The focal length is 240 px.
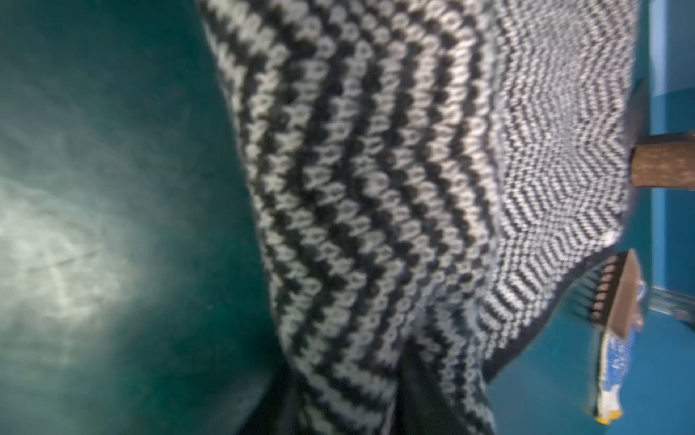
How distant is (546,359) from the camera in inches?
9.31

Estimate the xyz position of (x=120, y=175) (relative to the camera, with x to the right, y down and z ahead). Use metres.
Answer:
(-0.061, -0.008, 0.066)

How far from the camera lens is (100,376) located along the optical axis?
6.7 cm

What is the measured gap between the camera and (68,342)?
0.06 m

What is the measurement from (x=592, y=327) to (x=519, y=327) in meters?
0.28

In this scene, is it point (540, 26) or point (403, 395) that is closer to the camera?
point (403, 395)

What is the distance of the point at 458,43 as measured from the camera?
67 mm

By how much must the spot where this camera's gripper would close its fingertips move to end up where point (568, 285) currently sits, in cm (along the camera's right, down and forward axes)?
(13.9, -0.3, 6.4)

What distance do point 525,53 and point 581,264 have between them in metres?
0.14

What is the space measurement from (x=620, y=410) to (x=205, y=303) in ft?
2.04

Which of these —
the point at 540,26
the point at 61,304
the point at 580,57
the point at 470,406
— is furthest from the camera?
the point at 580,57

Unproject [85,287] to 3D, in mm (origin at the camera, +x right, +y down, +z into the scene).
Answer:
(-69, 20, 64)

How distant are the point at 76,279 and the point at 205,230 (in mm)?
31

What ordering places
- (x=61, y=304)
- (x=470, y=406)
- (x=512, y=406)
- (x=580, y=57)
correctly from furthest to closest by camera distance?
1. (x=512, y=406)
2. (x=580, y=57)
3. (x=470, y=406)
4. (x=61, y=304)

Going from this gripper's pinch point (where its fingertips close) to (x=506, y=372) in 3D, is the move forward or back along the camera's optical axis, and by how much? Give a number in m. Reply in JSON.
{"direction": "forward", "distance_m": 0.100}

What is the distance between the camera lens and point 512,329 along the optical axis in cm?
13.0

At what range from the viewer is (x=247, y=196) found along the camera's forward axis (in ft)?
0.27

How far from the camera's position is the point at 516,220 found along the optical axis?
0.14 metres

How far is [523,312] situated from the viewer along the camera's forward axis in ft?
0.44

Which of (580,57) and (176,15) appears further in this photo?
(580,57)

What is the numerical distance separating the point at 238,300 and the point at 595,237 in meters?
0.23

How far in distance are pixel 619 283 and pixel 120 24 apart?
0.46 metres

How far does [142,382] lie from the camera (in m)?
0.07

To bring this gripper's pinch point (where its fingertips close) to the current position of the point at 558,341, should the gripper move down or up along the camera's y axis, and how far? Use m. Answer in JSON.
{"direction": "down", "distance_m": 0.078}

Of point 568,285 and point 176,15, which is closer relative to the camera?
point 176,15

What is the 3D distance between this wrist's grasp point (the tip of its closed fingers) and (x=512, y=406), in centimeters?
20.3

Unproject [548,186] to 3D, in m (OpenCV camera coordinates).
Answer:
(0.122, -0.011, 0.147)
